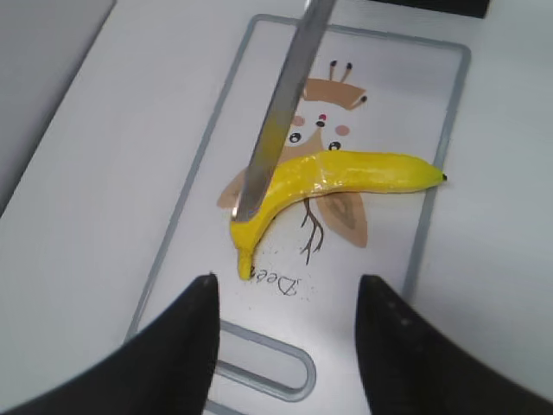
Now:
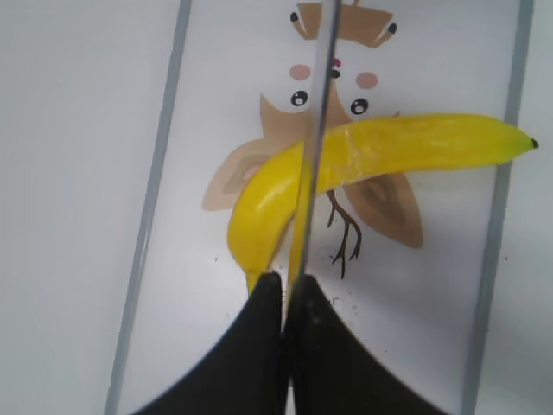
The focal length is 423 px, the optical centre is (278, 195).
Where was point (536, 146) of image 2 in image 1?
[445, 179]
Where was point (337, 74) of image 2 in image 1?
[322, 124]
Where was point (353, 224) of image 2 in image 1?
[319, 226]
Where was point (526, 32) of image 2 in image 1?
[456, 108]
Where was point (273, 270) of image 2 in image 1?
[257, 253]
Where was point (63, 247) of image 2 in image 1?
[118, 223]
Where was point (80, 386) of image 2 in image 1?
[108, 324]
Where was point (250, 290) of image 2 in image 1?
[238, 261]
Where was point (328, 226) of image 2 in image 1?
[301, 226]
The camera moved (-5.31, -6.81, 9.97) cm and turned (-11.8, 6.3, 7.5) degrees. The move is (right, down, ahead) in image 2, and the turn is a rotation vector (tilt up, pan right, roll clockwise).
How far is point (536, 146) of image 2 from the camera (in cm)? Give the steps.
Match in image 1: (445, 179)
Lens distortion: small
Corrected for the turn = (445, 179) rotated by (11.8, -6.3, -7.5) degrees = (389, 73)
Parallax in x = 389 - 536 = -147 px
Pixels from centre = 389 - 278 = 111 px
Depth = (focal length × move right - pixels from centre × move ahead) / parallax = (423 × (-5.31) - 111 × 9.97) / (-147) = (-2246.13 - 1106.67) / (-147) = -3352.8 / (-147) = 22.8 cm
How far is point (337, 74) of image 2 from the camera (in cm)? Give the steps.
Match in image 1: (322, 124)
Lens distortion: small
Corrected for the turn = (322, 124) rotated by (11.8, -6.3, -7.5) degrees = (260, 28)
Parallax in x = 260 - 337 = -77 px
Pixels from centre = 260 - 278 = -18 px
Depth = (focal length × move right - pixels from centre × move ahead) / parallax = (423 × (-5.31) - (-18) × 9.97) / (-77) = (-2246.13 - (-179.46)) / (-77) = -2066.67 / (-77) = 26.8 cm
